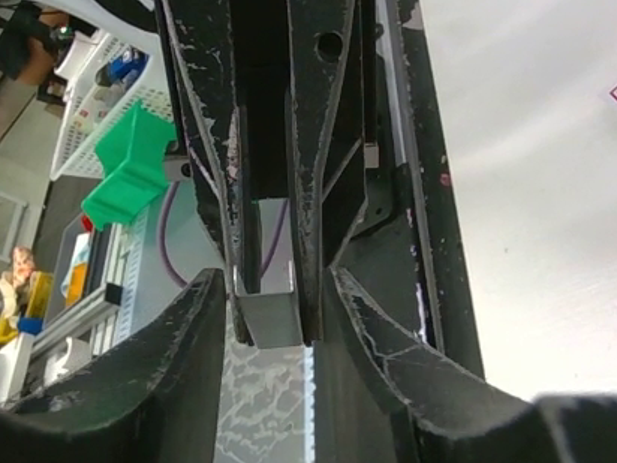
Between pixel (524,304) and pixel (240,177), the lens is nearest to pixel (240,177).
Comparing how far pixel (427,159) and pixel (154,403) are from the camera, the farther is pixel (427,159).
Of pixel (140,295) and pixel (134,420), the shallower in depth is pixel (134,420).
